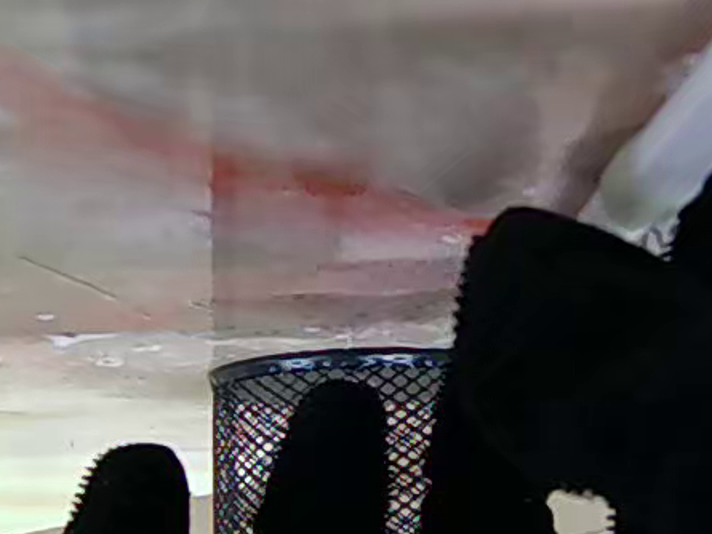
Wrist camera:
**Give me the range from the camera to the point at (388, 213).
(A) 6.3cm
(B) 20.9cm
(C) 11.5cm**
C

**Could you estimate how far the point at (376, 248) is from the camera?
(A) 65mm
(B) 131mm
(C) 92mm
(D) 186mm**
B

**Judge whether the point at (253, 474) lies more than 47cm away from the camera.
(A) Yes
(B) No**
B

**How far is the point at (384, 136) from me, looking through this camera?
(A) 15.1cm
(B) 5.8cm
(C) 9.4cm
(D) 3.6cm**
C

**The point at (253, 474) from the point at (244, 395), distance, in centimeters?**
2.0cm

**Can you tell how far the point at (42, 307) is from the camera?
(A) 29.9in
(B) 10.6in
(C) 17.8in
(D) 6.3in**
D

